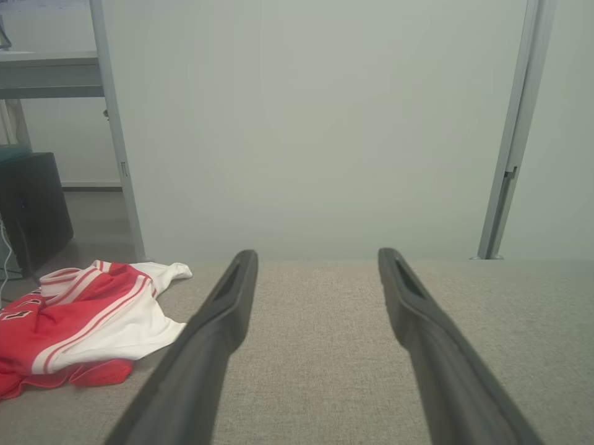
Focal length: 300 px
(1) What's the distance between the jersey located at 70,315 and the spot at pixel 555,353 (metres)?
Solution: 0.527
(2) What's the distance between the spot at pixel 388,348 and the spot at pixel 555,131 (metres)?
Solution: 0.788
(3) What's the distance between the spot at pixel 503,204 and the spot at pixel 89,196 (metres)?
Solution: 2.923
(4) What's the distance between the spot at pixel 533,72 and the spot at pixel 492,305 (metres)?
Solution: 0.644
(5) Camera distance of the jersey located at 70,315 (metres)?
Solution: 0.342
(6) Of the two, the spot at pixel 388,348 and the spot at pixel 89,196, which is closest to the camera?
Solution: spot at pixel 388,348
